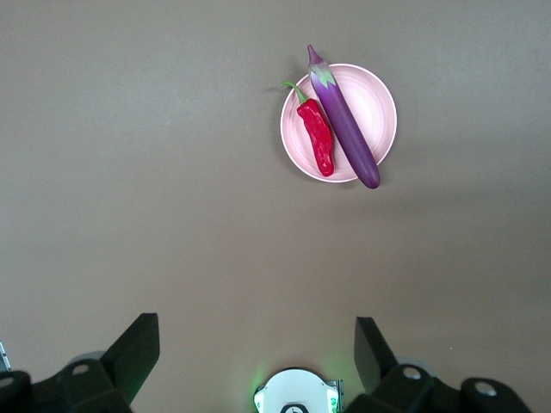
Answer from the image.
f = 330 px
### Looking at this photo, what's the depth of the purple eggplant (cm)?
54.2

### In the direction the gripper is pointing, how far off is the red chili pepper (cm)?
40.9

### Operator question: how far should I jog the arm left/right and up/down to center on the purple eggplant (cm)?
right by 11.9 / up by 16.4

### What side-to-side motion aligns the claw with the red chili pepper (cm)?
right by 7.3

